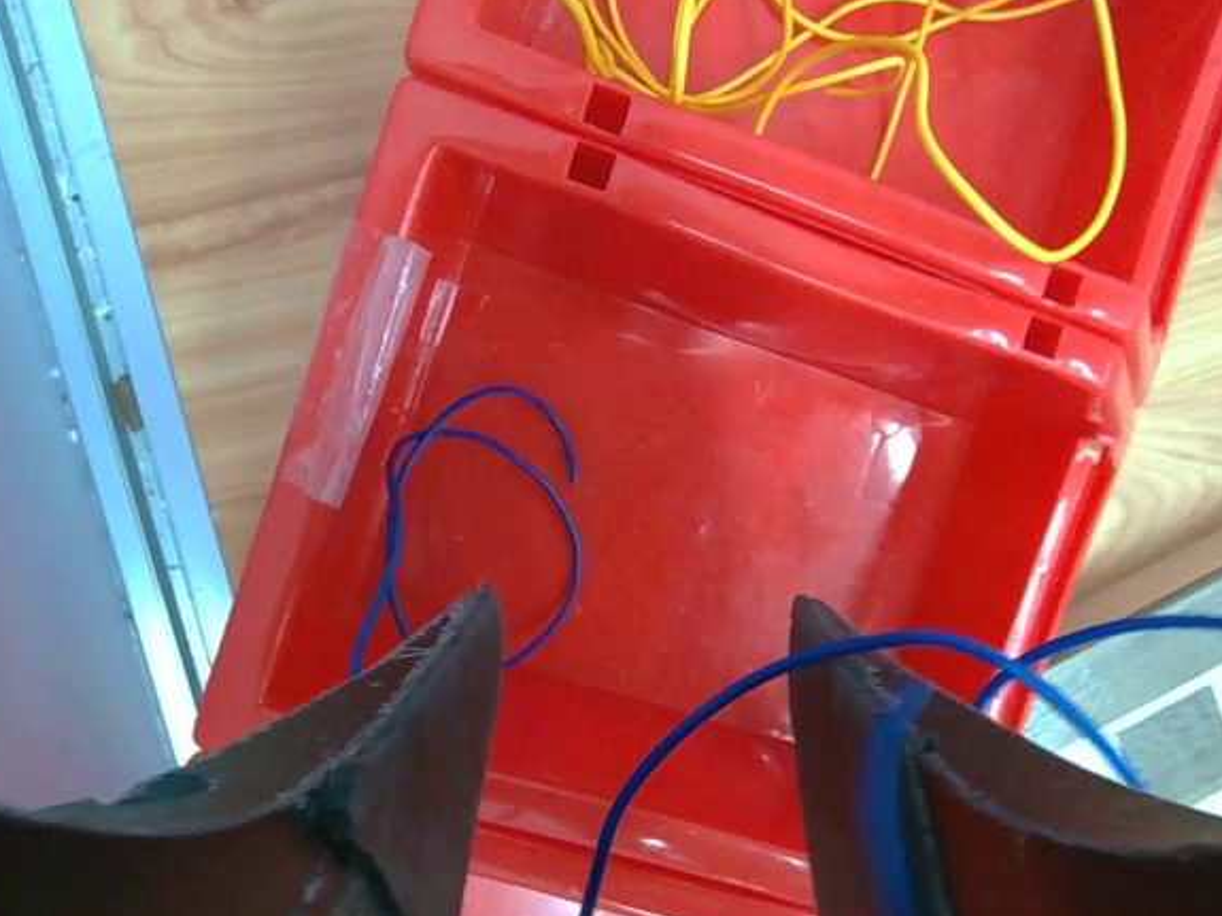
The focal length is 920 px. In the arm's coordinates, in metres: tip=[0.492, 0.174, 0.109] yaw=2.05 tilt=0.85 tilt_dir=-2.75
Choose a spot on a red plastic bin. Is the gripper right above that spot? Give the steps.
Red plastic bin: at (491, 41)
Going straight down, the gripper lands at: (606, 560)
Error right in the picture ≈ -0.025 m
Error up in the picture ≈ 0.094 m
Picture right, in the arm's axes = (cos(yaw), sin(yaw)) = (cos(2.05), sin(2.05)) = (-0.461, 0.887)
Picture up, in the arm's axes = (-sin(yaw), cos(yaw)) = (-0.887, -0.461)
Move = error right · picture right + error up · picture up = -0.025 · (-0.461, 0.887) + 0.094 · (-0.887, -0.461) = (-0.072, -0.066) m
Target = tip + move = (0.492, 0.174) + (-0.072, -0.066) = (0.420, 0.108) m
Length of the move = √((-0.072)² + (-0.066)²) = 0.098 m
Lined up (within 0.02 m)? 0.098 ≥ 0.02, so no
